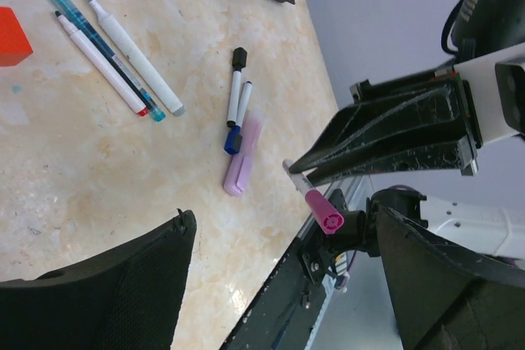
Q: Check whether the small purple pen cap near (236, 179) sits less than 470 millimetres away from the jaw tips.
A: yep
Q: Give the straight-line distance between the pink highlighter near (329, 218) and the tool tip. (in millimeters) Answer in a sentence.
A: The straight-line distance between the gripper tips and the pink highlighter near (329, 218) is 32 millimetres.
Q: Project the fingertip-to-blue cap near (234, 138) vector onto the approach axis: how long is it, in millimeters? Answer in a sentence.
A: Counting only the direction the gripper points, the blue cap near (234, 138) is ahead of the jaw tips by 171 millimetres.
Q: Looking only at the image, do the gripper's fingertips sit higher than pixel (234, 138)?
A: Nope.
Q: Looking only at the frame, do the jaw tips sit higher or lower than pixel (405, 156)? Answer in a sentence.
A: In the frame, the jaw tips appear lower than pixel (405, 156).
